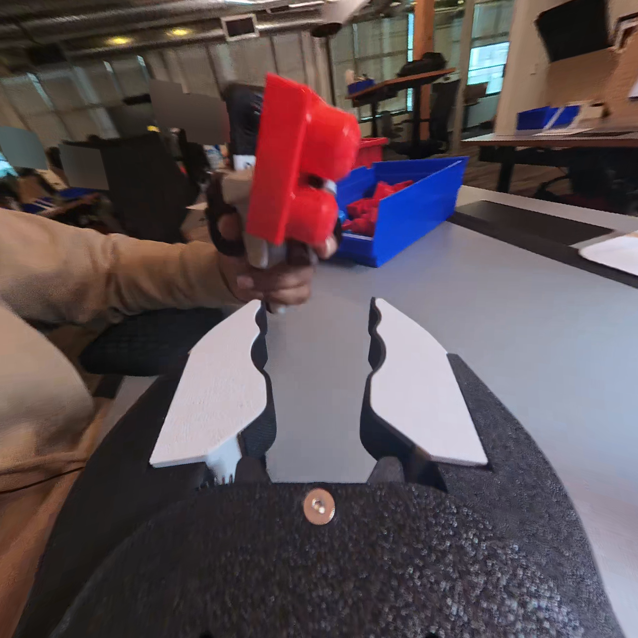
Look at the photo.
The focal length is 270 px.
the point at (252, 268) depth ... 22.7 cm.
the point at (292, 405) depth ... 23.7 cm.
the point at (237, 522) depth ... 4.7 cm.
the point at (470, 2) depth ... 394.8 cm.
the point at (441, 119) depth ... 301.2 cm.
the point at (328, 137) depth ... 11.2 cm.
